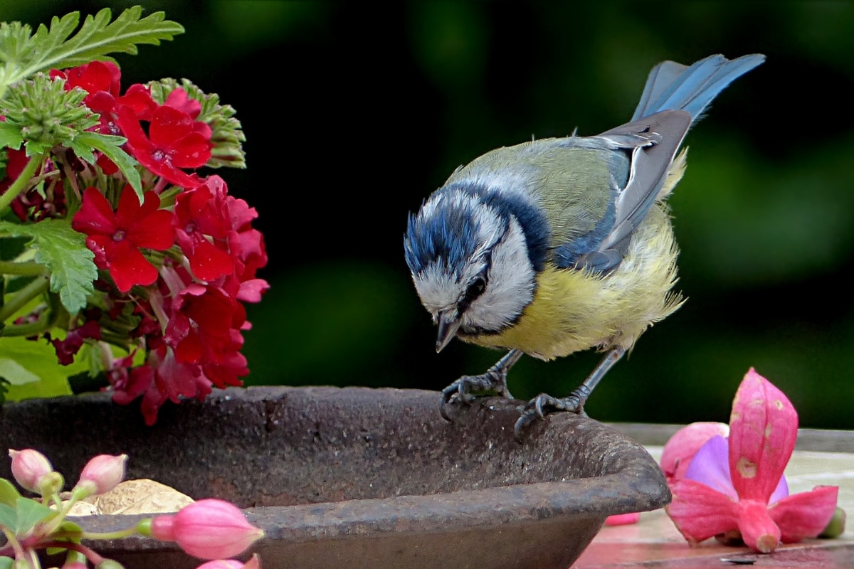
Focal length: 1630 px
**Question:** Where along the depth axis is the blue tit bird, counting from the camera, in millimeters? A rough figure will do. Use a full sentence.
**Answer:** The blue tit bird is at a depth of 389 mm.

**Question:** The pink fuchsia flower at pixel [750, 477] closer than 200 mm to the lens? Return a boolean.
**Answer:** False

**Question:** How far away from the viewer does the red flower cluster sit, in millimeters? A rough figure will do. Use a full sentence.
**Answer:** The distance from the camera to the red flower cluster is 295 mm.

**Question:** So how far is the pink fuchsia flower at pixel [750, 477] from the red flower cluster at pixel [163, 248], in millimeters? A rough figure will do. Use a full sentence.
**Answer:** The segment joining the pink fuchsia flower at pixel [750, 477] and the red flower cluster at pixel [163, 248] has a length of 119 mm.

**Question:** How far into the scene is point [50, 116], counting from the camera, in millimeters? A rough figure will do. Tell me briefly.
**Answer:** Measured from the camera, point [50, 116] is 276 mm away.

